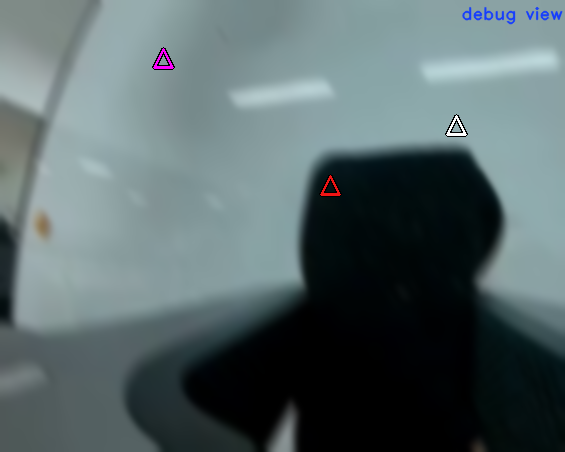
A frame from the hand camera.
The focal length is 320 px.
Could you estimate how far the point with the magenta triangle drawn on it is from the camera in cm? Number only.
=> 31.7
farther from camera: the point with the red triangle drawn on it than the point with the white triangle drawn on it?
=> No
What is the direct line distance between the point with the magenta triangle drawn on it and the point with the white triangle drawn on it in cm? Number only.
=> 30.4
